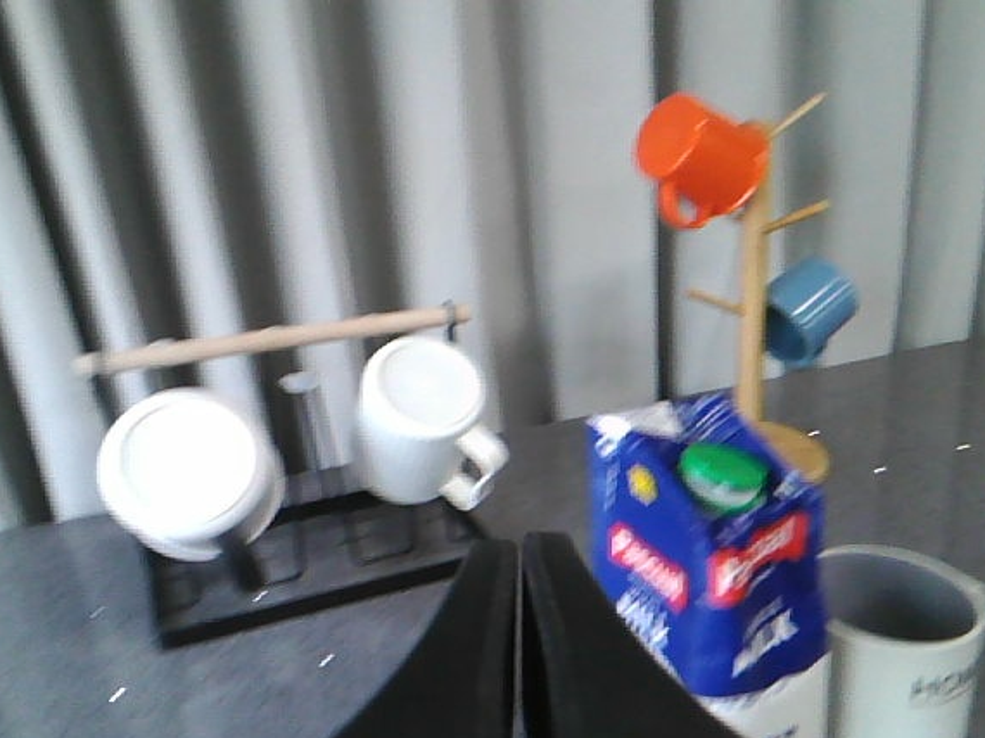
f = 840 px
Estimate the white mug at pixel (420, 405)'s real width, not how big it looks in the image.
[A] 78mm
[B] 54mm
[A]
